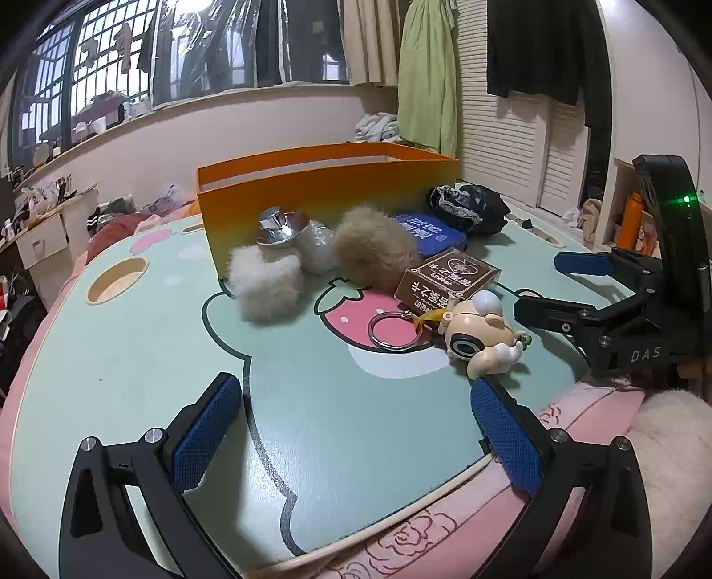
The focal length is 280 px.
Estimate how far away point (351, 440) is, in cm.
9.8
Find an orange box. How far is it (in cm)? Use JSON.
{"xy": [322, 181], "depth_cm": 18.4}
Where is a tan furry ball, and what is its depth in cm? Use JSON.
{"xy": [374, 250], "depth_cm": 15.9}
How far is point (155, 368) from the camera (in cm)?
12.1
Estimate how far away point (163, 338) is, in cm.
13.9
